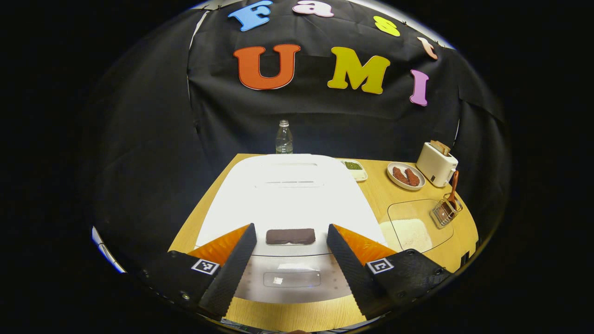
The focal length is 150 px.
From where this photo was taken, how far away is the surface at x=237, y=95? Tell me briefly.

Approximately 0.549 metres.

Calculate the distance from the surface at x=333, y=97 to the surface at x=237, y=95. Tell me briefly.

Somewhere around 0.439 metres.

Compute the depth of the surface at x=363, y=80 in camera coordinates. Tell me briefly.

0.526 metres, roughly.

